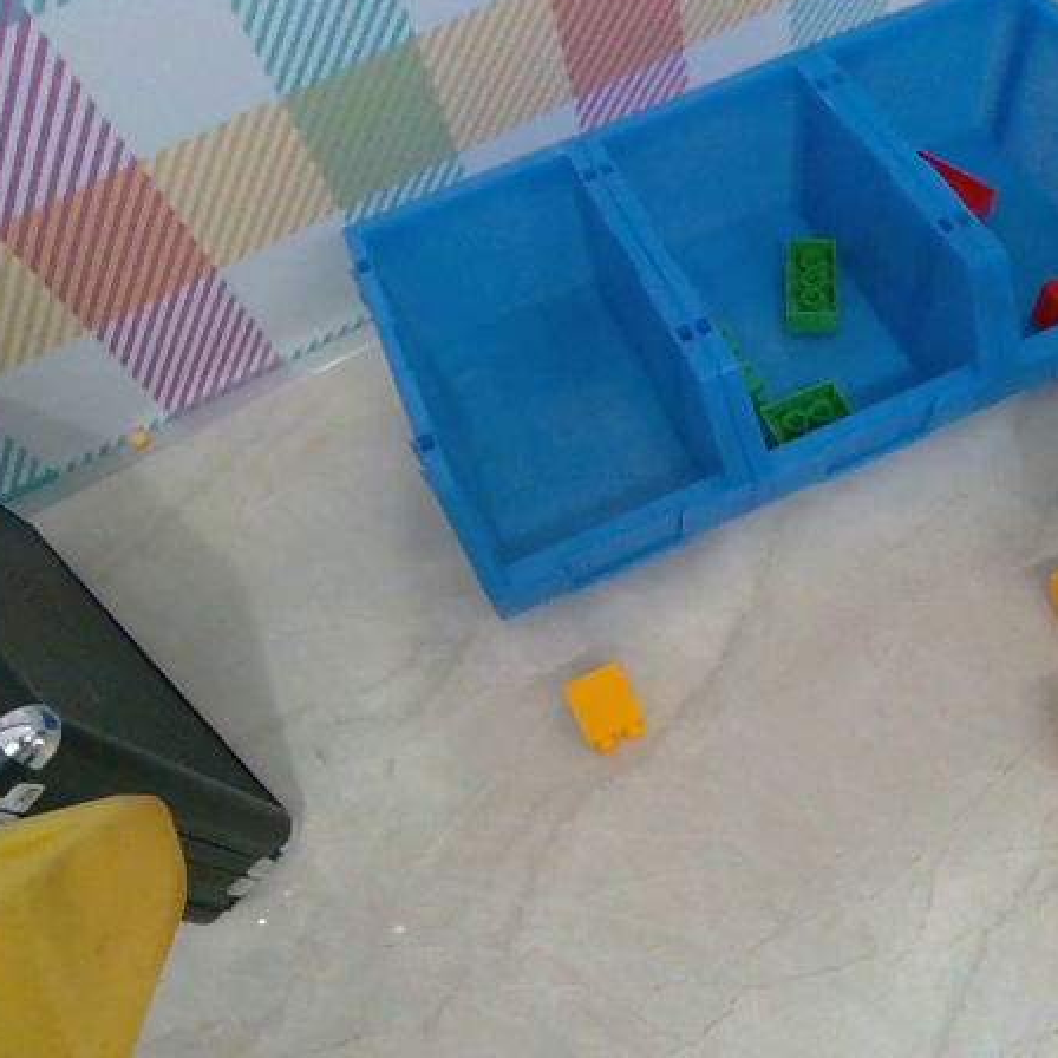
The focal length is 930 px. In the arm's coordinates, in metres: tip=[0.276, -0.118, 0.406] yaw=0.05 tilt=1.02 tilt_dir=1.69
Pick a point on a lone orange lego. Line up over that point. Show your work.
Lone orange lego: at (605, 704)
Going straight down, the gripper lands at: (742, 1021)
Offset right in the image ≈ -0.059 m
Offset up in the image ≈ 0.143 m
Image right, in the arm's axes = (cos(yaw), sin(yaw)) = (cos(0.05), sin(0.05)) = (0.999, 0.050)
Image up, in the arm's axes = (-sin(yaw), cos(yaw)) = (-0.050, 0.999)
Move = offset right × image right + offset up × image up = -0.059 × (0.999, 0.050) + 0.143 × (-0.050, 0.999) = (-0.066, 0.140) m
Goal = tip + move = (0.276, -0.118) + (-0.066, 0.140) = (0.210, 0.022) m
Distance to move = √((-0.066)² + 0.140²) = 0.155 m
Lined up already (within 0.02 m)? 0.155 ≥ 0.02, so no
